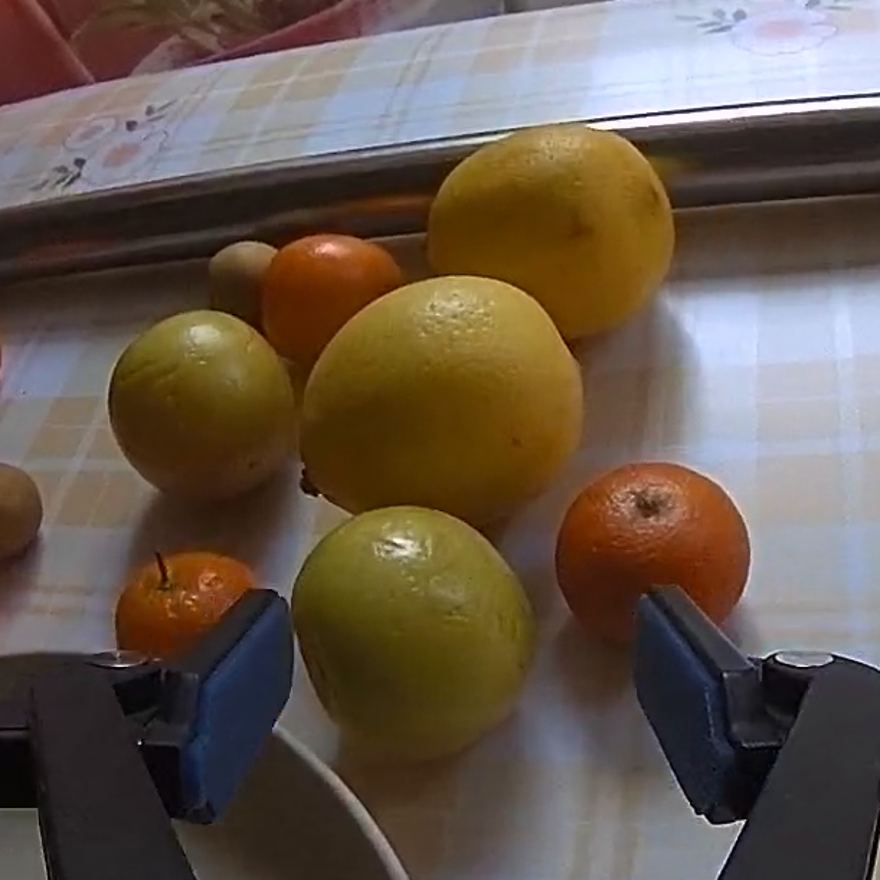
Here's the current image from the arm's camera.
Measured from the camera, the bowl @ <342, 810> is 7 inches away.
The range from the camera to the yellow-green fruit @ <416, 627> is 7 inches.
